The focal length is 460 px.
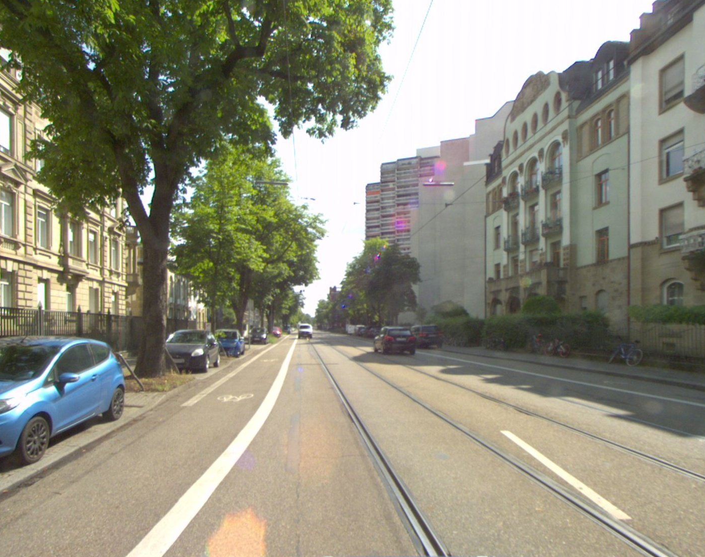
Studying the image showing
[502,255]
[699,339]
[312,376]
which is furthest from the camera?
[502,255]

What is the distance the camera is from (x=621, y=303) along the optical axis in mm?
26611

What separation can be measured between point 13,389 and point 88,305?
87.8ft

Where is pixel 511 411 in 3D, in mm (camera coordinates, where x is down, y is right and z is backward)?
(2562, 2999, -8641)

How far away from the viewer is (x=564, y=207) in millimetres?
32200

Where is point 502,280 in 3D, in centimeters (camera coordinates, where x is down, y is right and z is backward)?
(36, 1191, -3768)

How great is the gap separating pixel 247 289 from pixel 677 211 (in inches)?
926

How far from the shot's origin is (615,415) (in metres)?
8.49

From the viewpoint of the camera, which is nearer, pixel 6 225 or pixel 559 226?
pixel 6 225

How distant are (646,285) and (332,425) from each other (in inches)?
922

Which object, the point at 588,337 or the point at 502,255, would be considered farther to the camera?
the point at 502,255

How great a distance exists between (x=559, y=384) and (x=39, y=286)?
2536 centimetres

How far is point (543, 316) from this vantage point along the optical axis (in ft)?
82.3

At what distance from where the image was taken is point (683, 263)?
74.9ft

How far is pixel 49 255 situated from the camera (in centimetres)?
2470

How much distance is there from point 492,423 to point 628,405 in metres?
4.03

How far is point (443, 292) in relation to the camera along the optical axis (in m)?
60.1

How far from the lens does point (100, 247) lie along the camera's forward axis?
102 ft

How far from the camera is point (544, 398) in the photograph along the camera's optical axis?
10.3m

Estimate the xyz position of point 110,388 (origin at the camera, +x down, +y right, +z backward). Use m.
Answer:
(1.85, -4.07, -7.27)

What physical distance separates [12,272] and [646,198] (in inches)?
1257

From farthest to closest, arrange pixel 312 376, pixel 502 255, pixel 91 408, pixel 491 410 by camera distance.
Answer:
pixel 502 255, pixel 312 376, pixel 491 410, pixel 91 408

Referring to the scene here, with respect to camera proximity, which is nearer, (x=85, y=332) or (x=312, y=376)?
(x=312, y=376)
